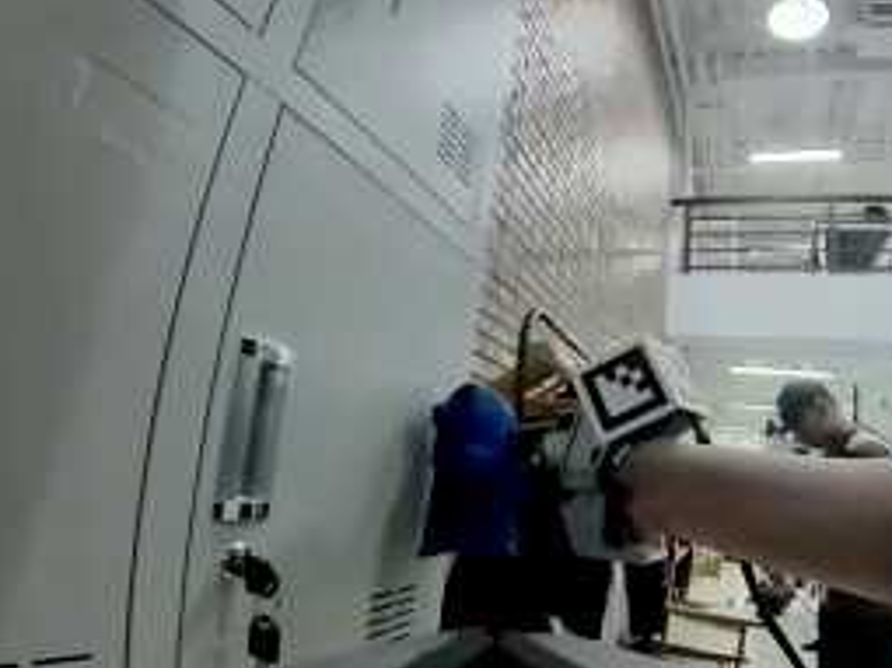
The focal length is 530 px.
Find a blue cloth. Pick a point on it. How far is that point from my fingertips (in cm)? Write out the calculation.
Where the fingertips would meet: pixel (531, 625), depth ≈ 11.0 cm
Blue cloth: pixel (473, 515), depth ≈ 42.7 cm
Forward = object depth − fingertip depth = 42.7 − 11.0 = 31.7 cm
Right of the fingertips ≈ -2.5 cm
Down from the fingertips ≈ 5.7 cm
Distance = √(forward² + right² + down²) = √(31.7² + (-2.5)² + 5.7²) = 32.3 cm
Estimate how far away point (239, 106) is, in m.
0.265
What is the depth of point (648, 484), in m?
0.368
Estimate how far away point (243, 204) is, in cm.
27.5
